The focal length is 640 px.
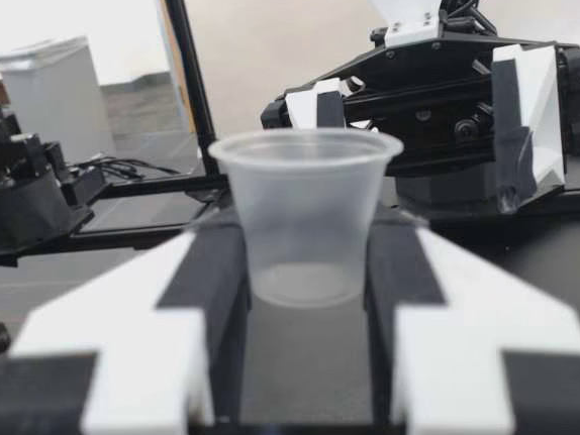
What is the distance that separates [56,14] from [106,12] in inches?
11.43

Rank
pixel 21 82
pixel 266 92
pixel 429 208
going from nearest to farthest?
pixel 429 208 → pixel 266 92 → pixel 21 82

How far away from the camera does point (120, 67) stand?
4.223 m

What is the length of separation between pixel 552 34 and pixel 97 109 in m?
3.459

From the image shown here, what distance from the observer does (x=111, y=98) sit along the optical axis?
4.893m

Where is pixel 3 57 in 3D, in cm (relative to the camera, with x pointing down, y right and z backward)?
(-75.5, -134.4, -304.0)

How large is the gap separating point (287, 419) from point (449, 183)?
0.327m

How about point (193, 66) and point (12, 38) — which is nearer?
point (193, 66)

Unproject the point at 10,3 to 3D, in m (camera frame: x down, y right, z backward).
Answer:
(-1.239, -1.613, -3.742)

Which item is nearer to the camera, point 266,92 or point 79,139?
point 266,92

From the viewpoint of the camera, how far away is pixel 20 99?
3.235 metres

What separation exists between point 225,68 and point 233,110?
63 mm

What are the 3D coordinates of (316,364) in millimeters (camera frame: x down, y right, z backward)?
(108, 20, -472)

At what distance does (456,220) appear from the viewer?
2.057 feet

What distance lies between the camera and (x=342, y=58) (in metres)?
0.903

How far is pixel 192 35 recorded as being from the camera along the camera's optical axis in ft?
2.816

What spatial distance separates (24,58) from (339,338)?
9.857 feet

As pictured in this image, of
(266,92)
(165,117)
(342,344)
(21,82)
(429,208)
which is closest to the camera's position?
(342,344)

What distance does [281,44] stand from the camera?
2.963ft

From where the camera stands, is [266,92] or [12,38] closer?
[266,92]

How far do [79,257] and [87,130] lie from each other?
320.2cm

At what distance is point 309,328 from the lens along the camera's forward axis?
0.521 metres

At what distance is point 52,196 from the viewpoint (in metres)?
0.788
